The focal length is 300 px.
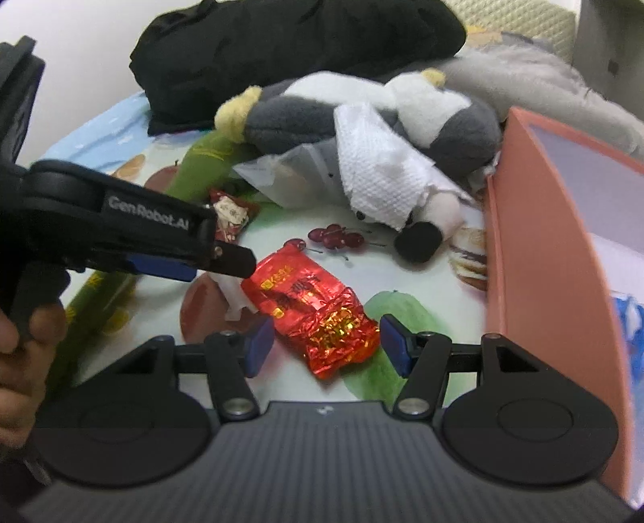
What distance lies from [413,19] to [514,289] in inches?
16.30

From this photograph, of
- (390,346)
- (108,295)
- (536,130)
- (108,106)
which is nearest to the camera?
(390,346)

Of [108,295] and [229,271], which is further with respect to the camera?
[108,295]

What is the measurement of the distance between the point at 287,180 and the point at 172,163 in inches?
8.88

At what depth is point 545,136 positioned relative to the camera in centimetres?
23.4

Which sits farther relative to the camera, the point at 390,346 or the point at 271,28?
the point at 271,28

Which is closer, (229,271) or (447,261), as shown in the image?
(229,271)

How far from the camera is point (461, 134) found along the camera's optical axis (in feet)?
0.88

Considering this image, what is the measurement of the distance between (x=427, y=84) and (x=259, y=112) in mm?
185

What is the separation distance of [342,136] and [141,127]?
1.637 feet

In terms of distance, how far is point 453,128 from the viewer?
0.27 metres

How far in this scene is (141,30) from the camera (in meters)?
1.01

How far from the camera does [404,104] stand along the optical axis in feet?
0.92

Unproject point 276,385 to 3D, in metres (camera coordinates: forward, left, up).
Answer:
(0.171, 0.031, -0.084)

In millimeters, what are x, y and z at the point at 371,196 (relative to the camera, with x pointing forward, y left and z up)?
(229, -35, 42)

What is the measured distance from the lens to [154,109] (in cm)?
46.8

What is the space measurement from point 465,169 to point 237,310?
0.27 meters

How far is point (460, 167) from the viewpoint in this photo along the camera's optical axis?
294 millimetres

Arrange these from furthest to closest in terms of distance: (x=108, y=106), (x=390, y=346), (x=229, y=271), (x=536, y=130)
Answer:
(x=108, y=106), (x=536, y=130), (x=229, y=271), (x=390, y=346)

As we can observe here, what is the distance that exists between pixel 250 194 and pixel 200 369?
0.25 m

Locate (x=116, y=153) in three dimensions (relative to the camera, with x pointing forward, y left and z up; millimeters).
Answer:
(418, 377, 172)

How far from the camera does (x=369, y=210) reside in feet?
0.77

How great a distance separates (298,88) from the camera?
0.936ft
